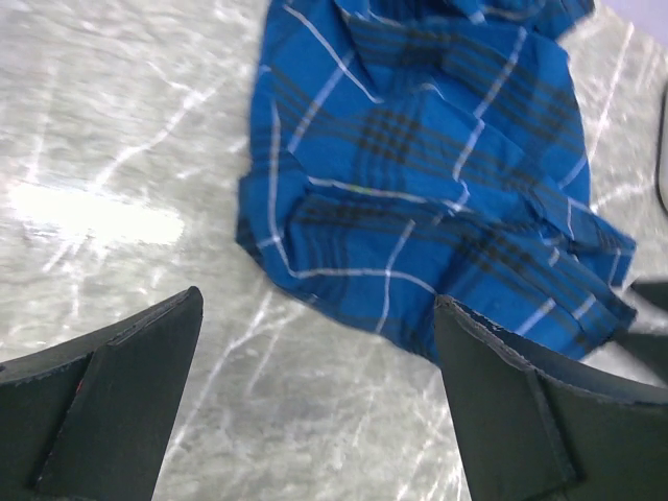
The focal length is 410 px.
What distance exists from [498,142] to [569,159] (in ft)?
0.231

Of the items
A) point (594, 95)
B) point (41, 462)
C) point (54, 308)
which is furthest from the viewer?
point (594, 95)

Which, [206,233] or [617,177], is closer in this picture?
[206,233]

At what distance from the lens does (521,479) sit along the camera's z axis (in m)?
0.080

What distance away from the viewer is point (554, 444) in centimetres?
6.8

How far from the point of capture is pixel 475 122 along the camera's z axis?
0.306 m

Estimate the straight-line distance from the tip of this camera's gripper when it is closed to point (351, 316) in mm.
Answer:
174

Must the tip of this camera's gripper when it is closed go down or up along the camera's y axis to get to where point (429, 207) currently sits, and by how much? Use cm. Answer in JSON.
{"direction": "up", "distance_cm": 5.0}

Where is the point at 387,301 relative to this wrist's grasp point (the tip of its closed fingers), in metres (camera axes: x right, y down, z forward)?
(0.048, 0.019, 0.165)

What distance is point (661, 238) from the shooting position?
21.24 inches

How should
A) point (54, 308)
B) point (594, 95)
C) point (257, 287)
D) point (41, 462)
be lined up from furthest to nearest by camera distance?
point (594, 95), point (257, 287), point (54, 308), point (41, 462)

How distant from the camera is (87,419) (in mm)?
81

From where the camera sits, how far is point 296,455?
0.323 metres

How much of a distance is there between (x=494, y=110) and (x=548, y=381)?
289 millimetres

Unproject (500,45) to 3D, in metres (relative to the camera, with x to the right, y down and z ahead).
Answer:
(0.123, -0.153, 0.297)

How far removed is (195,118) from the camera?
1.001 feet

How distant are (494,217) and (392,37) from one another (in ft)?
0.499

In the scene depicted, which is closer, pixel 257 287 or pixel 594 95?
pixel 257 287

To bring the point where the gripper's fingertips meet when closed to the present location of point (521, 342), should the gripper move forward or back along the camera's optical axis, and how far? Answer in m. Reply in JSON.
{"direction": "back", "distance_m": 0.052}

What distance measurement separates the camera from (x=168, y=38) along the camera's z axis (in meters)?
0.300

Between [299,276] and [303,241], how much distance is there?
0.024 meters

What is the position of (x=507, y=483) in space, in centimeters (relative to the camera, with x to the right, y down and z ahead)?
(3.7, 4.9, 8.6)

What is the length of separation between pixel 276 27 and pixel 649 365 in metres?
0.338

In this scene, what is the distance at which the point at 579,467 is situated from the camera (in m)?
0.063

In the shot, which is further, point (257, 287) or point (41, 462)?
point (257, 287)

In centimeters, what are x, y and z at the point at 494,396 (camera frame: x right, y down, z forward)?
(3.7, 3.3, 9.4)

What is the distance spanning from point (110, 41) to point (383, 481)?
0.408 meters
